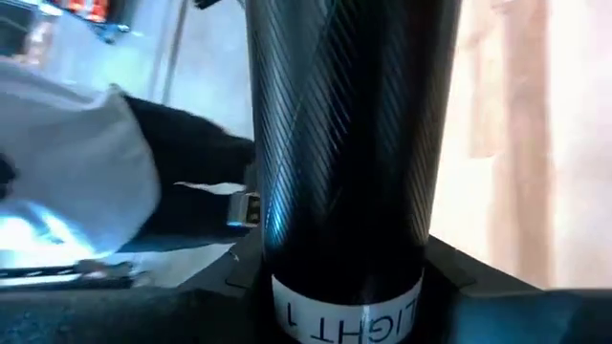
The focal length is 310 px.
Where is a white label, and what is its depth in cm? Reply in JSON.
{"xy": [319, 323], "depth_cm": 6.5}
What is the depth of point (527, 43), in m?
0.30
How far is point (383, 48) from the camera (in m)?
0.05
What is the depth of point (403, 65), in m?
0.05
